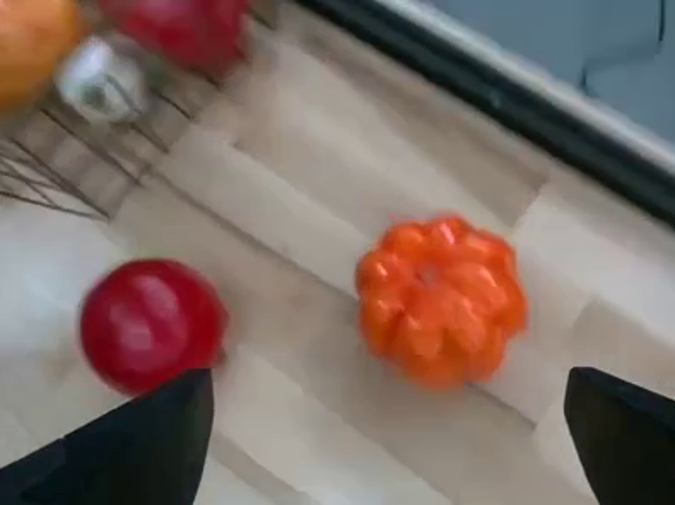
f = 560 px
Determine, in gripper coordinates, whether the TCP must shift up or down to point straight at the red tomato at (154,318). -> down
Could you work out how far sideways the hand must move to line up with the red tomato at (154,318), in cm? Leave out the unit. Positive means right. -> -9.9
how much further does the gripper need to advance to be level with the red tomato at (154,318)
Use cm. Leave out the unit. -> 13.7
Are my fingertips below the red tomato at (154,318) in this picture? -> yes
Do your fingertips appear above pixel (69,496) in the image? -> yes
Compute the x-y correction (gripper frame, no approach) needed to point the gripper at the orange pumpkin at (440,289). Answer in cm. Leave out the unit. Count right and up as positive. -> 2.8, -2.4
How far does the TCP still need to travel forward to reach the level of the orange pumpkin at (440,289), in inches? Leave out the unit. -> 5.2
